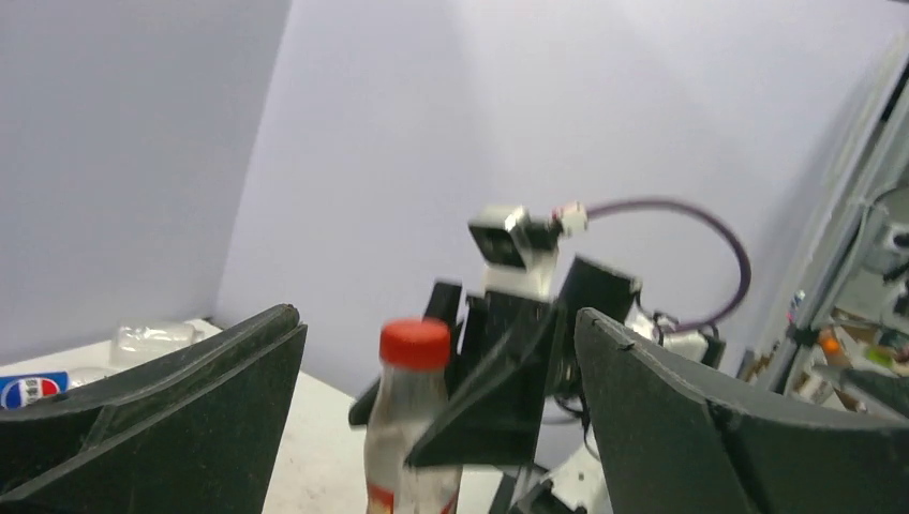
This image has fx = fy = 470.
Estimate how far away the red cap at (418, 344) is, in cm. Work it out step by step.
Actual span ≈ 3.8 cm
Opposite edges: (380, 344), (449, 344)
Span in pixels = 449 - 380 = 69 px
Depth = focal length · actual span / span in pixels = 470 · 3.8 / 69 = 25.9 cm
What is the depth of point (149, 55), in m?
0.687
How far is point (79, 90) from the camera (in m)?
0.621
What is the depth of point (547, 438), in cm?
82.8
